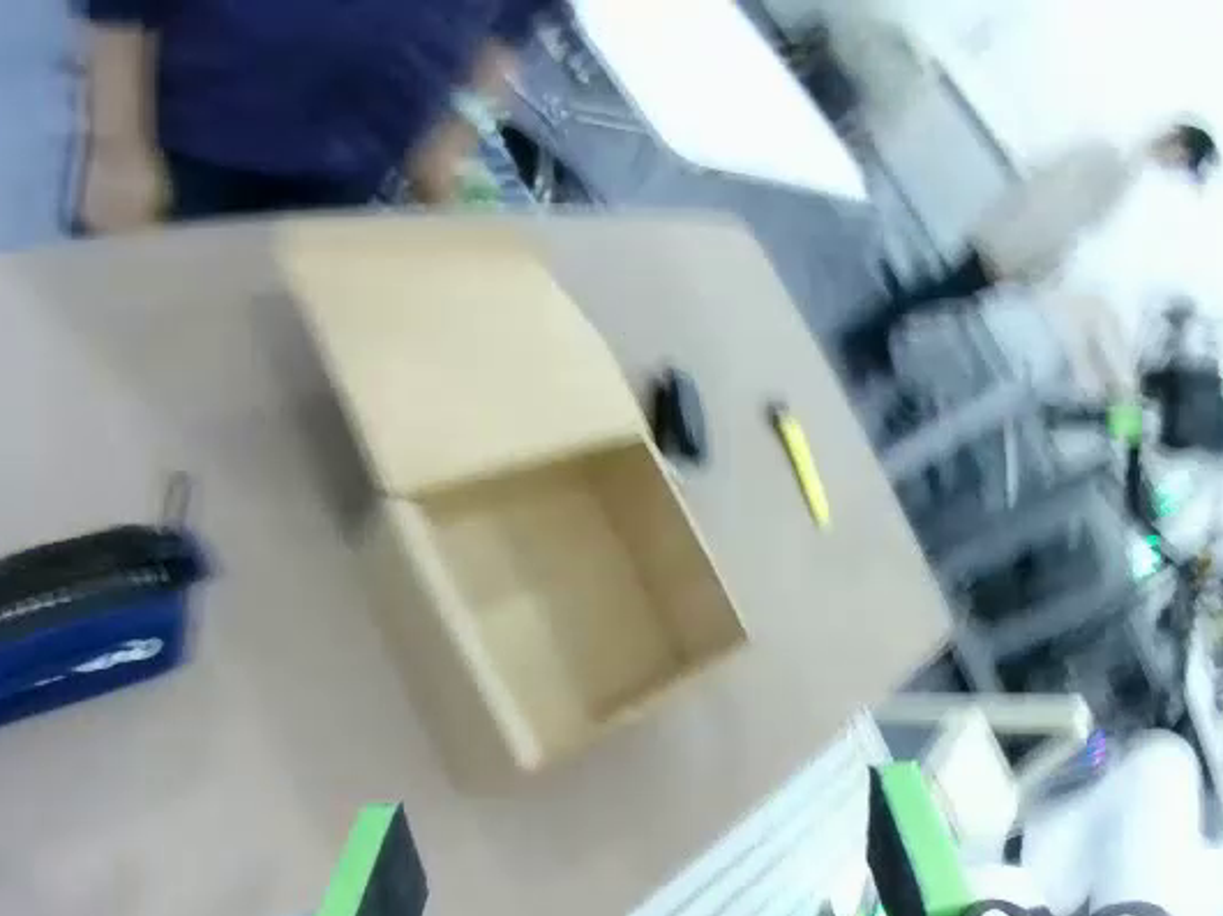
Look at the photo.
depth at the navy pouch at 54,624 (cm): 33
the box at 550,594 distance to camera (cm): 64
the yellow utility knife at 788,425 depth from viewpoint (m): 0.91
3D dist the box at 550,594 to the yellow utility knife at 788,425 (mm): 402
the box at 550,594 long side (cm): 42
